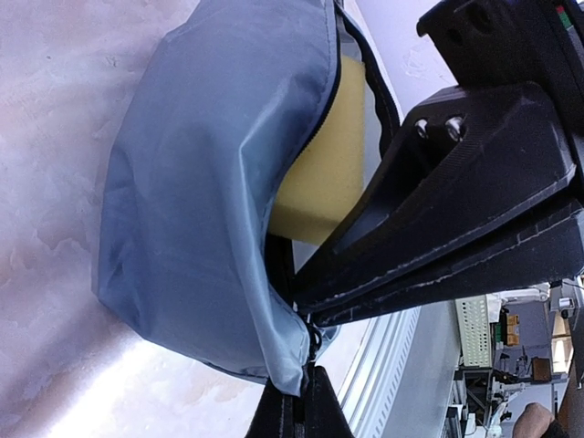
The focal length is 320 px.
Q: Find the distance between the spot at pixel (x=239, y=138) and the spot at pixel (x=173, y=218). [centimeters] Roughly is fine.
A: 3 cm
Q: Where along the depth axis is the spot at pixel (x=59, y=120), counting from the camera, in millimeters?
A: 113 mm
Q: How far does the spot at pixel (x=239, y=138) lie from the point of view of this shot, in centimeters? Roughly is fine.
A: 7 cm
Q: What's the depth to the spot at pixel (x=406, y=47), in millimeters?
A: 587 mm
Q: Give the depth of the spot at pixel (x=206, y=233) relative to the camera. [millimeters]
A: 81 mm
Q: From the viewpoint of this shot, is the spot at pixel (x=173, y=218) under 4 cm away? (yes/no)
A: no
